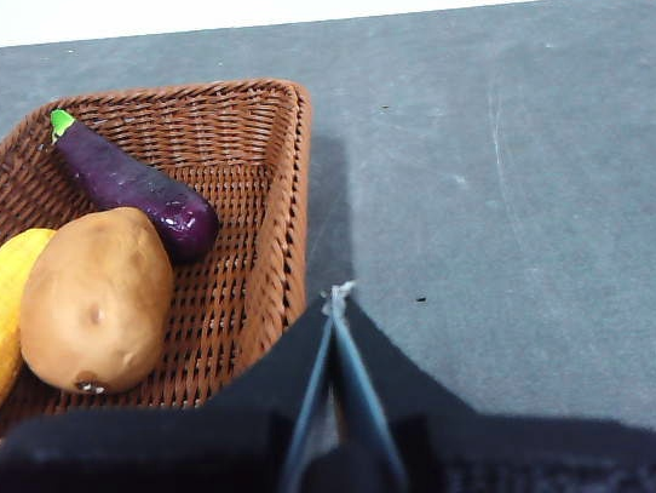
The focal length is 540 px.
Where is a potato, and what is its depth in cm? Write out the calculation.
Location: (97, 303)
Endpoints: (78, 393), (113, 210)
Apparent size = sqrt((113 - 78)^2 + (393 - 210)^2) = 186 px
Actual size: about 8.2 cm
Distance = focal length * actual size / apparent size = 540 * 8.2 / 186 = 23.8 cm
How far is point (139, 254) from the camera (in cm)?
24.3
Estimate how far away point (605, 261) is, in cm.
30.5
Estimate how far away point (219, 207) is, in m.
0.360
